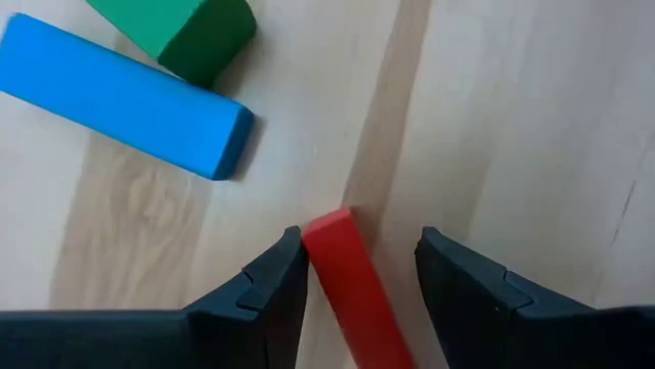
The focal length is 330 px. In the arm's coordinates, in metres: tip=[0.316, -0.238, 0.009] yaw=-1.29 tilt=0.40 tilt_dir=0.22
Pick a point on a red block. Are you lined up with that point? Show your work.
Red block: pixel (353, 287)
Spot straight below the gripper: (361, 245)
Gap right in the picture ≈ -0.005 m
Gap up in the picture ≈ -0.010 m
Picture right, in the arm's axes = (cos(yaw), sin(yaw)) = (cos(-1.29), sin(-1.29)) = (0.277, -0.961)
Picture up, in the arm's axes = (-sin(yaw), cos(yaw)) = (0.961, 0.277)
Move = gap right × picture right + gap up × picture up = -0.005 × (0.277, -0.961) + (-0.010) × (0.961, 0.277) = (-0.011, 0.002) m
Goal = tip + move = (0.316, -0.238) + (-0.011, 0.002) = (0.305, -0.236) m
Distance to move = √((-0.011)² + 0.002²) = 0.011 m
Lined up (within 0.02 m)? 0.011 < 0.02, so yes
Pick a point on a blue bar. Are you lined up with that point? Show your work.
Blue bar: pixel (124, 93)
Spot straight below the gripper: (361, 245)
Gap right in the picture ≈ -0.071 m
Gap up in the picture ≈ 0.046 m
Picture right, in the arm's axes = (cos(yaw), sin(yaw)) = (cos(-1.29), sin(-1.29)) = (0.277, -0.961)
Picture up, in the arm's axes = (-sin(yaw), cos(yaw)) = (0.961, 0.277)
Move = gap right × picture right + gap up × picture up = -0.071 × (0.277, -0.961) + 0.046 × (0.961, 0.277) = (0.025, 0.081) m
Goal = tip + move = (0.316, -0.238) + (0.025, 0.081) = (0.341, -0.157) m
Distance to move = √(0.025² + 0.081²) = 0.085 m
Lined up (within 0.02 m)? 0.085 ≥ 0.02, so no
